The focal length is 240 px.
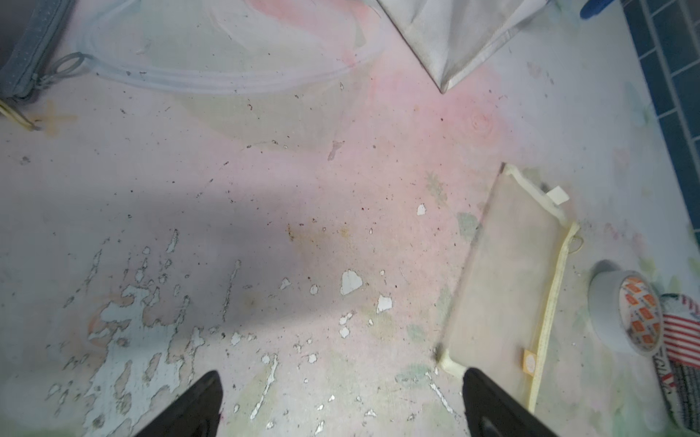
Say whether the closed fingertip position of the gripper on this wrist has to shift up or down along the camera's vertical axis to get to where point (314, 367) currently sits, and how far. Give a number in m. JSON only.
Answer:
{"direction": "down", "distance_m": 0.045}

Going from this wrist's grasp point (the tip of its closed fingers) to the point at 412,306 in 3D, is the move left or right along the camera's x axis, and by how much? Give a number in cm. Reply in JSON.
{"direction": "right", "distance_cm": 6.3}

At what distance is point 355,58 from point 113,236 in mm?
251

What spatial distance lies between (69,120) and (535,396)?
0.450 metres

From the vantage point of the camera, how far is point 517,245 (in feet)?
0.908

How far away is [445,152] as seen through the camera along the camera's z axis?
0.872 ft

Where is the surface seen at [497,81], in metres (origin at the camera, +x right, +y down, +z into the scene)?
(0.200, -0.184, 0.316)

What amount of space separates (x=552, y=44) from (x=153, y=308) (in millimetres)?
586

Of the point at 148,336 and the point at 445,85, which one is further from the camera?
the point at 445,85

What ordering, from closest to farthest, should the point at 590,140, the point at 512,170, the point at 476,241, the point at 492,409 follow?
the point at 492,409
the point at 476,241
the point at 512,170
the point at 590,140

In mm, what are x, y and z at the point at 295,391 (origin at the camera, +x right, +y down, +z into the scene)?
(-35, 108, 181)

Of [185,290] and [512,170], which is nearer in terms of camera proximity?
[185,290]

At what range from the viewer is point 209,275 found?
17.6cm

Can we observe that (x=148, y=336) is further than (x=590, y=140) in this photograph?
No

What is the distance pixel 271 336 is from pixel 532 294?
278mm

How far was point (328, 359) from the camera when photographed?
0.192 metres

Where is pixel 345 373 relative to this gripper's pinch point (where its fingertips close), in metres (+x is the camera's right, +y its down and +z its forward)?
(0.003, 0.052, 0.099)

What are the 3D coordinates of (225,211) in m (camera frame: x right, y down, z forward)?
(-0.089, -0.016, 0.186)

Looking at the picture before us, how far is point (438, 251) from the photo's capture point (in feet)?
0.789

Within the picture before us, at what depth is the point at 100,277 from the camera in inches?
6.18

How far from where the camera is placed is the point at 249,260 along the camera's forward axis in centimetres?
18.6

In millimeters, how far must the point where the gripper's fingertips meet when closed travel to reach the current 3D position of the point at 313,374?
106

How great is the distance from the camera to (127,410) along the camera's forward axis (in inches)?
5.91

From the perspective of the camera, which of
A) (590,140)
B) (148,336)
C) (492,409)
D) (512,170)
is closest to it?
(492,409)

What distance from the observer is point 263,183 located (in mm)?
198

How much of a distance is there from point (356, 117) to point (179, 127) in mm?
150

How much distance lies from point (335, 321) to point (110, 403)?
0.148m
